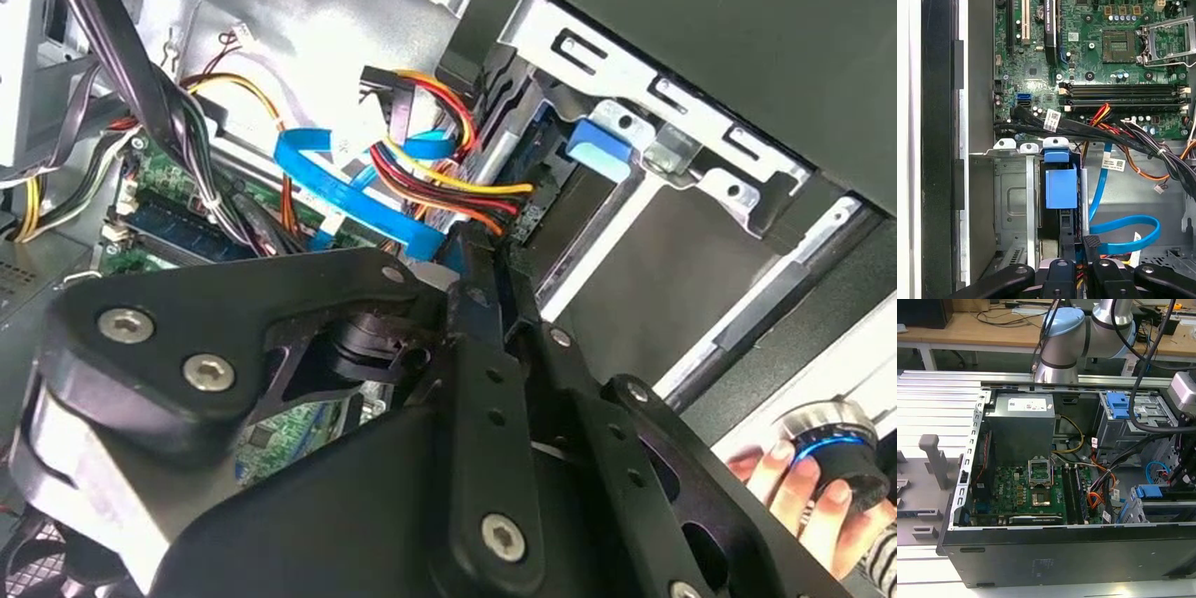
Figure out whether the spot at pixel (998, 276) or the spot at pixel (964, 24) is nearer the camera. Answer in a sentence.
In the comparison between the spot at pixel (964, 24) and the spot at pixel (998, 276), the closer to the camera is the spot at pixel (998, 276).

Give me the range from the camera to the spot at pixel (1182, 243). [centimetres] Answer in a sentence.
Measured from the camera, the spot at pixel (1182, 243) is 30.8 cm away.

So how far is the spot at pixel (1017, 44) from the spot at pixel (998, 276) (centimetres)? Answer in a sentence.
The actual distance between the spot at pixel (1017, 44) and the spot at pixel (998, 276) is close to 28.2 cm.

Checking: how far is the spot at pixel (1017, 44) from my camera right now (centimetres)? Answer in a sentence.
Relative to the camera, the spot at pixel (1017, 44) sits at a depth of 31.5 cm.

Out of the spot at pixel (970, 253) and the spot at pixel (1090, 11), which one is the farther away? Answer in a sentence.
Of the pair the spot at pixel (970, 253) and the spot at pixel (1090, 11), the one farther out is the spot at pixel (1090, 11).

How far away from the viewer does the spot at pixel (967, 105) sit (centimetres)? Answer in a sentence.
The image puts the spot at pixel (967, 105) at a depth of 16.2 cm.

